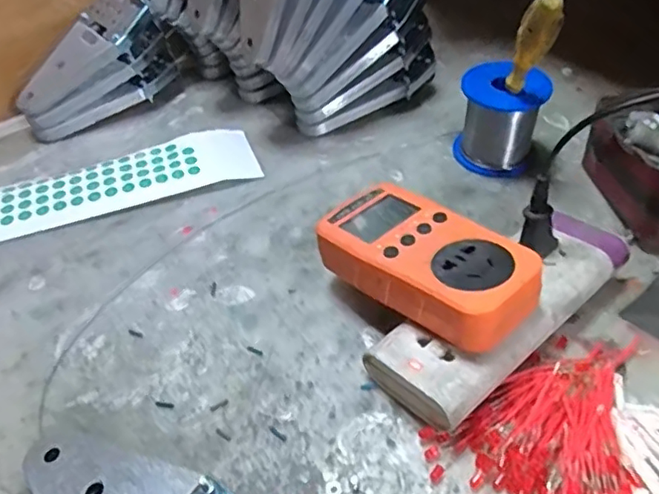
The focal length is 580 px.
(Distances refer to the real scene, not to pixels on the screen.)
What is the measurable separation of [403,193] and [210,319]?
0.477 feet

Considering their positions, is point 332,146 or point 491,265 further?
point 332,146

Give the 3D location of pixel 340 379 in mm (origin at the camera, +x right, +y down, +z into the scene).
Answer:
(6, 76, 336)

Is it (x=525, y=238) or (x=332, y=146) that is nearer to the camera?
(x=525, y=238)

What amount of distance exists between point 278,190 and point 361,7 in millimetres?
156

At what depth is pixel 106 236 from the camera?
1.402 feet

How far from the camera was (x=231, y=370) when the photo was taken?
343mm

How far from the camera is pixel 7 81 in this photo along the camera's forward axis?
55.6 cm

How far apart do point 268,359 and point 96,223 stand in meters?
0.186

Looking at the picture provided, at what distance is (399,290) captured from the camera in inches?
12.45

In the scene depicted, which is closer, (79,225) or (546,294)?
(546,294)

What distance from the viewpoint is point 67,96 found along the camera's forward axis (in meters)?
0.501

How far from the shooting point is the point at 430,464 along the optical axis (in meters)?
0.296

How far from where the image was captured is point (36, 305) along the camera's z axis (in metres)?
0.381

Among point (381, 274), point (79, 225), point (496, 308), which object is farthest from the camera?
point (79, 225)

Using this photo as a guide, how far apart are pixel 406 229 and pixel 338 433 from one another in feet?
0.392

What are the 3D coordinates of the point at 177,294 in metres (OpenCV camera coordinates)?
(-0.100, 0.031, 0.382)

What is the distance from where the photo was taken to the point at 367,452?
1.000 ft

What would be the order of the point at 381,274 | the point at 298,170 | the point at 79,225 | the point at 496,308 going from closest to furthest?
the point at 496,308, the point at 381,274, the point at 79,225, the point at 298,170

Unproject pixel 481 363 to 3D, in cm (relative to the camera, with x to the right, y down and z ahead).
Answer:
(7.9, 6.0, 30.3)

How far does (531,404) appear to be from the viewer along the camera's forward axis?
31.0 cm

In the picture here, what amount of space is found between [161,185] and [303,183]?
11.2 cm

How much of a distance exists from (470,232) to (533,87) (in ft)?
0.536
